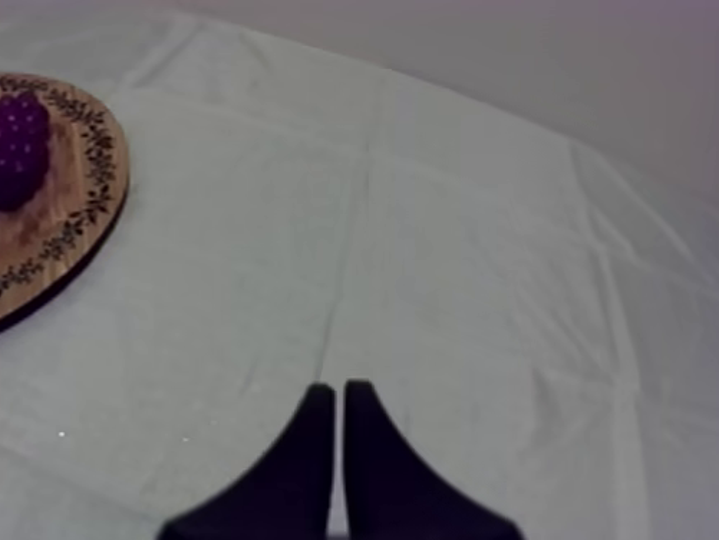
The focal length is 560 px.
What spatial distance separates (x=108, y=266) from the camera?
0.33m

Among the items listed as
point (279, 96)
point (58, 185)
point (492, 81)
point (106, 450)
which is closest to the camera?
point (106, 450)

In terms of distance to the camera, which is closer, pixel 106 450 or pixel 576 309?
pixel 106 450

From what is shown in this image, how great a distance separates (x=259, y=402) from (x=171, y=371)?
51 mm

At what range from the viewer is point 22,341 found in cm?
27.4

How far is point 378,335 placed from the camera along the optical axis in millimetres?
339

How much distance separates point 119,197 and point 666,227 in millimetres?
528

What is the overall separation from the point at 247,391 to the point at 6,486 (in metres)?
0.14

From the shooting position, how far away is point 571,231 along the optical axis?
475mm

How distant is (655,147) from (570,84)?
0.14 m

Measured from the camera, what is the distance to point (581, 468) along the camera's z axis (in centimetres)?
30.2

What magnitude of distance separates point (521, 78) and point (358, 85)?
189 millimetres

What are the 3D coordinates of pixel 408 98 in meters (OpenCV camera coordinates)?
(0.051, -0.180, 0.566)

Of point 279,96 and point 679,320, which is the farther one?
point 279,96

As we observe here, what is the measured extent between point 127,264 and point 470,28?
441 mm

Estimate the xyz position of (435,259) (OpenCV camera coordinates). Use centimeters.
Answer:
(5.5, -0.8, 40.1)

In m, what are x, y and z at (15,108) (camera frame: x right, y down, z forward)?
(-0.245, -0.115, 0.330)

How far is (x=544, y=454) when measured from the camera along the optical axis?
30.5 centimetres

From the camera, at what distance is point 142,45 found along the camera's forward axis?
525 millimetres

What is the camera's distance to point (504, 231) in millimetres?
449

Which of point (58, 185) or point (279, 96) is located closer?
point (58, 185)

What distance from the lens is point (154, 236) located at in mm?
353

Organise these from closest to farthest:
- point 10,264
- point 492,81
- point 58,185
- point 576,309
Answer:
point 10,264 → point 58,185 → point 576,309 → point 492,81
